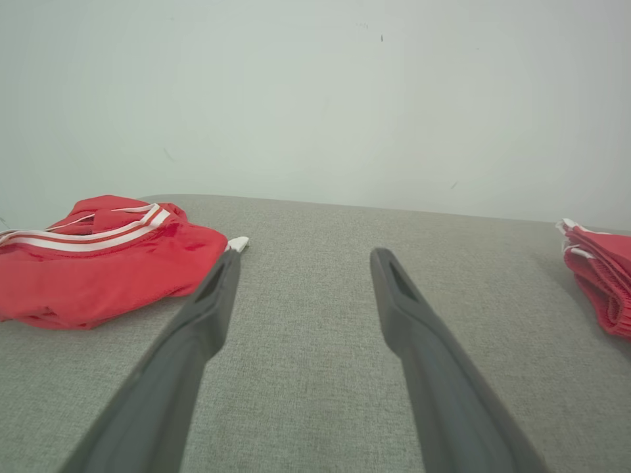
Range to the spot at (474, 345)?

The spot at (474, 345) sits about 25.2 cm away.

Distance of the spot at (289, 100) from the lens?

Roughly 60.4 cm.

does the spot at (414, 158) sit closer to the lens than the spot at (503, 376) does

No

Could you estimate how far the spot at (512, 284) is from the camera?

Its depth is about 32.3 cm.

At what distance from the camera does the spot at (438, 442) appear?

About 6.1 cm.

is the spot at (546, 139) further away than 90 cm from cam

No

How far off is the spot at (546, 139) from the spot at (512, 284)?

~43.9 cm

